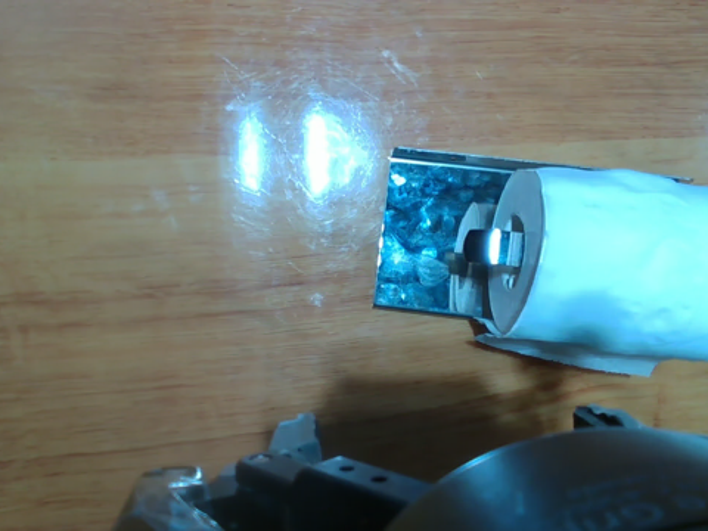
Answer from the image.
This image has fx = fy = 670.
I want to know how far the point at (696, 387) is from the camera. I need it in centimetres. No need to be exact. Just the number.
44
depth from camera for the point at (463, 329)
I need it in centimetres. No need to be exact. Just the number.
43
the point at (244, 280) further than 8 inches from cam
Yes
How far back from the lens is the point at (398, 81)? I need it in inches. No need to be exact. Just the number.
17
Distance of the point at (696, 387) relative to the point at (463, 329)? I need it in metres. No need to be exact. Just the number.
0.15
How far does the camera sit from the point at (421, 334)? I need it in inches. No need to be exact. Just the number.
17
